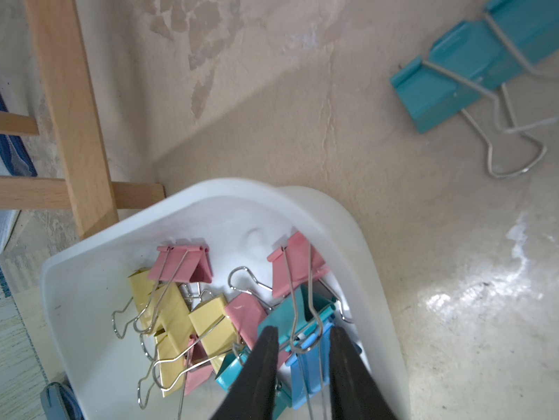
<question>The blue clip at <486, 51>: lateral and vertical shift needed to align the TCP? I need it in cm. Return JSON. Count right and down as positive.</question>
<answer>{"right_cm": 6.3, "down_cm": -9.7}</answer>
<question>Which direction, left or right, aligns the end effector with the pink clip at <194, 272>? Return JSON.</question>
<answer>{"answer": "left"}</answer>
